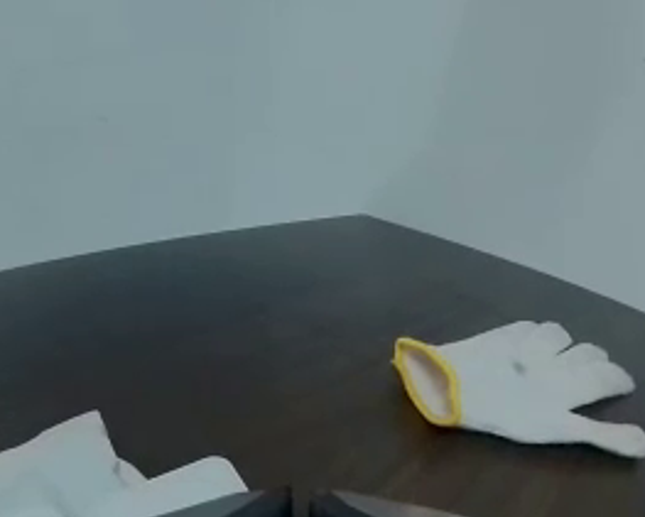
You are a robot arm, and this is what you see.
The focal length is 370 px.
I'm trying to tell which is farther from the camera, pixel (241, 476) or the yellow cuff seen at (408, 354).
yellow cuff seen at (408, 354)

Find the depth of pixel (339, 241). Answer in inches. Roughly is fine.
22

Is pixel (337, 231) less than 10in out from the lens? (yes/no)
No

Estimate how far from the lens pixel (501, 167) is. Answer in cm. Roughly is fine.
57

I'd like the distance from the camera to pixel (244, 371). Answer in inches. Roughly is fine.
9

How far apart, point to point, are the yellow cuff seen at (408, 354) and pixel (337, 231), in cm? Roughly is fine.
40

